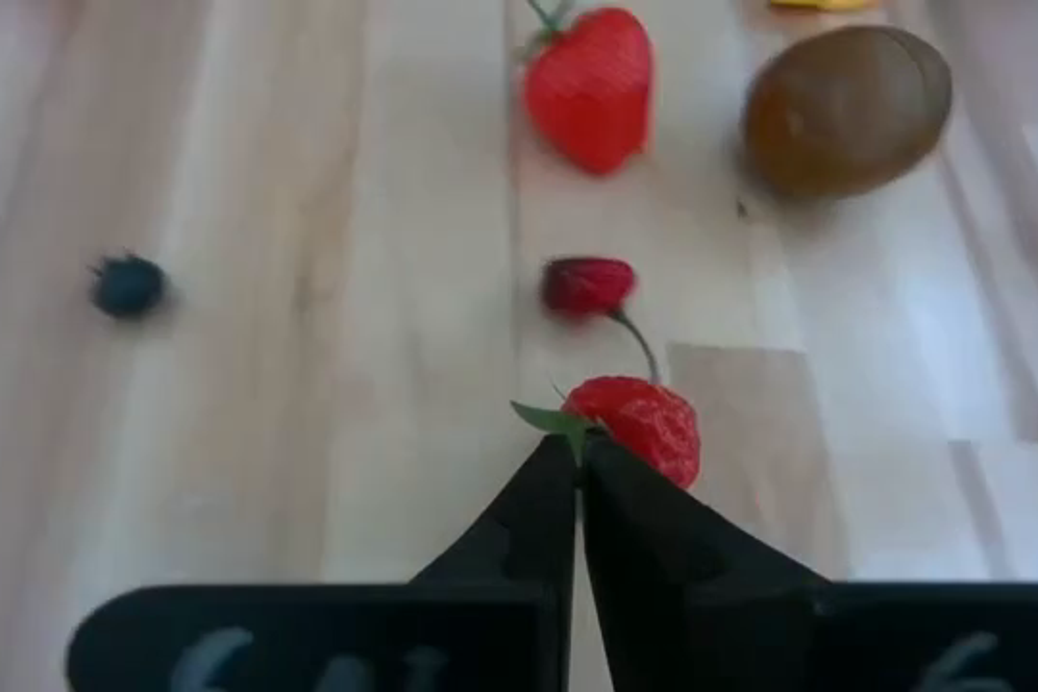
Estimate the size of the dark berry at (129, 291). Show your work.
Actual size ≈ 1.5 cm
Opposite edges: (129, 254), (129, 320)
Size in the image = 320 - 254 = 66 px
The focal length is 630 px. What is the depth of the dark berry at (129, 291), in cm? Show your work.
Depth = focal length · actual size / size in the image = 630 · 1.5 / 66 = 14.3 cm
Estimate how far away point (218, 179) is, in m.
0.162
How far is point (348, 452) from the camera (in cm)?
14.4
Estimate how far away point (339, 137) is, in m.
0.176
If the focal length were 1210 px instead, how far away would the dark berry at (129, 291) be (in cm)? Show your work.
Depth = focal length · actual size / size in the image = 1210 · 1.5 / 66 = 27.5 cm
